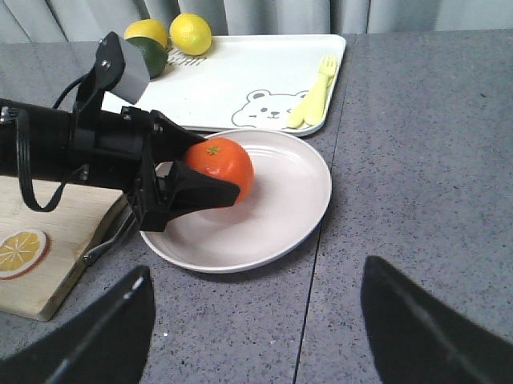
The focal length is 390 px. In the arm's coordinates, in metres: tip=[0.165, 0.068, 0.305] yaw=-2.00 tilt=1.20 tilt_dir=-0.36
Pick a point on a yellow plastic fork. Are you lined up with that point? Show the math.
Yellow plastic fork: at (314, 112)
Going straight down, the gripper lands: below the picture
Gap right in the picture ≈ 0.039 m
Gap up in the picture ≈ 0.364 m
Picture right, in the arm's axes = (cos(yaw), sin(yaw)) = (cos(-2.00), sin(-2.00)) = (-0.416, -0.909)
Picture up, in the arm's axes = (-sin(yaw), cos(yaw)) = (0.909, -0.416)
Move = gap right * picture right + gap up * picture up = 0.039 * (-0.416, -0.909) + 0.364 * (0.909, -0.416) = (0.315, -0.187) m
Target = tip + move = (0.165, 0.068) + (0.315, -0.187) = (0.480, -0.119) m
Distance to move = sqrt(0.315^2 + (-0.187)^2) = 0.366 m
Lined up (within 0.02 m)? 0.366 >= 0.02, so no
